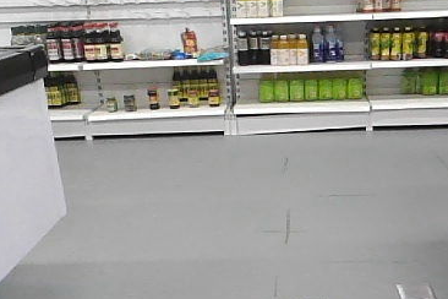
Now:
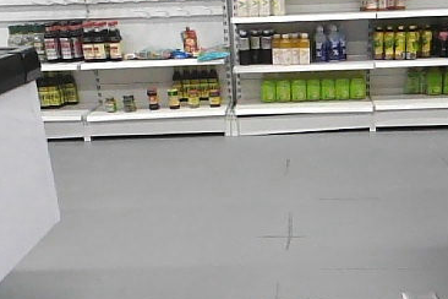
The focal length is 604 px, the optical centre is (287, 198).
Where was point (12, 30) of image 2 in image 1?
[15, 31]
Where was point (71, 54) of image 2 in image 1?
[73, 55]
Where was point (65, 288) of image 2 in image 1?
[69, 281]
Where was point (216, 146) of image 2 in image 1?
[215, 145]
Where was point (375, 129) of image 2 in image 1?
[371, 128]
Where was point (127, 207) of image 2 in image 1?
[129, 204]
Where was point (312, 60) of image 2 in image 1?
[310, 61]
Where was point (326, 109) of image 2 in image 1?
[323, 109]
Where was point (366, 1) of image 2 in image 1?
[363, 3]
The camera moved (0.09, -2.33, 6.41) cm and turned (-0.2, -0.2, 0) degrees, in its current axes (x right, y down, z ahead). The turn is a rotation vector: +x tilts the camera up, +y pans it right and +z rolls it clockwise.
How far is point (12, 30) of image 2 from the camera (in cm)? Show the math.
Same point in image 1: (15, 31)
Lens distortion: small
Without the rotation = (15, 31) rotated by (0.2, 0.2, 0) degrees = (17, 29)
Shift in x = 17 − 12 = 5 px, too small to triangulate
Estimated depth ≈ 398.9 cm
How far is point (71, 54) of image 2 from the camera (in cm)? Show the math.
Same point in image 1: (73, 55)
Lens distortion: small
Without the rotation = (73, 55) rotated by (0.2, 0.2, 0) degrees = (75, 53)
Shift in x = 75 − 71 = 4 px, too small to triangulate
Estimated depth ≈ 393.2 cm
